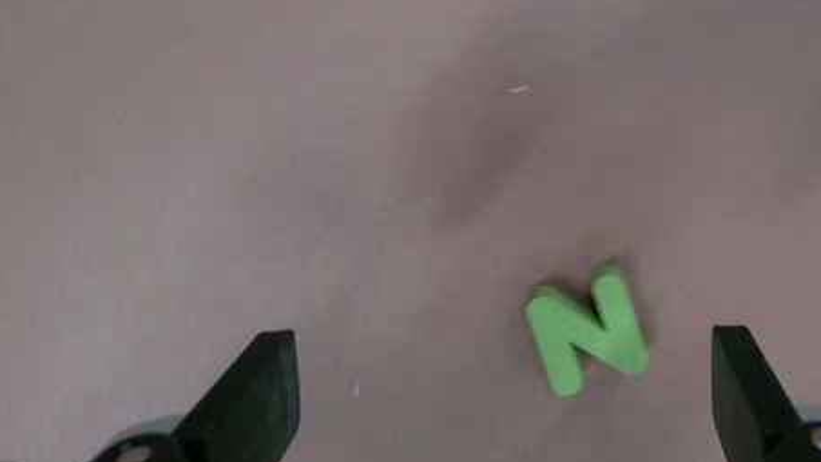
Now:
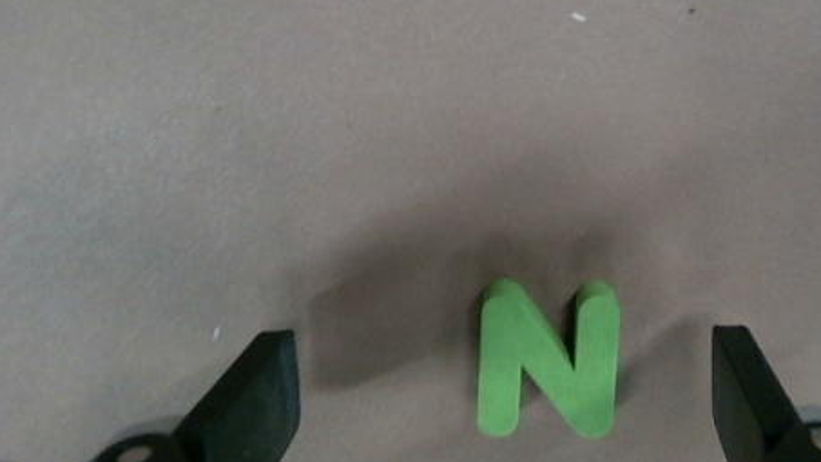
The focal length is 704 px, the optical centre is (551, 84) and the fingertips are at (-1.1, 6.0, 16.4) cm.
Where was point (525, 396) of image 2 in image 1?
[581, 363]
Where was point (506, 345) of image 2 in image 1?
[553, 330]
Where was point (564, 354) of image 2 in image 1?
[595, 324]
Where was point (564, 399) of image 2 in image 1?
[606, 353]
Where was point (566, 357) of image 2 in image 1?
[597, 325]
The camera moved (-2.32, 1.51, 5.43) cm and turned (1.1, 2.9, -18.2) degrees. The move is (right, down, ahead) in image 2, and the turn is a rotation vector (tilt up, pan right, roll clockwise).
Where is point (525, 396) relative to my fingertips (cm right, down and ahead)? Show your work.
Match in image 1: (581, 363)
Lens distortion: small
Without the rotation = (581, 363) rotated by (-1.1, -2.9, 18.2) degrees = (454, 369)
Disparity in x = 454 - 525 = -71 px
Pixels from centre = 454 - 551 = -97 px
Depth = (focal length × move right - pixels from centre × move ahead) / disparity = (704 × (-2.32) - (-97) × 5.43) / (-71) = (-1633.28 - (-526.71)) / (-71) = -1106.57 / (-71) = 15.6 cm
Right of the camera = (x - centre x) × depth / focal length = (525 - 551) × 15.6 / 704 = -0.6 cm
Down from the camera = (y - centre y) × depth / focal length = (396 - 84) × 15.6 / 704 = 6.9 cm
Offset = (right, down, depth) - fingertips = (-0.6, 6.9, 15.6) - (-1.1, 6.0, 16.4) = (0.5, 0.9, -0.8) cm
Between the fingers? yes
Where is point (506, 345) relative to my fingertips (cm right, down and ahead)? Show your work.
Match in image 1: (553, 330)
Lens distortion: small
Without the rotation = (553, 330) rotated by (-1.1, -2.9, 18.2) degrees = (438, 329)
Disparity in x = 438 - 506 = -68 px
Pixels from centre = 438 - 551 = -113 px
Depth = (focal length × move right - pixels from centre × move ahead) / disparity = (704 × (-2.32) - (-113) × 5.43) / (-68) = (-1633.28 - (-613.59)) / (-68) = -1019.69 / (-68) = 15.0 cm
Right of the camera = (x - centre x) × depth / focal length = (506 - 551) × 15.0 / 704 = -1.0 cm
Down from the camera = (y - centre y) × depth / focal length = (345 - 84) × 15.0 / 704 = 5.6 cm
Offset = (right, down, depth) - fingertips = (-1.0, 5.6, 15.0) - (-1.1, 6.0, 16.4) = (0.1, -0.4, -1.4) cm
Between the fingers? yes
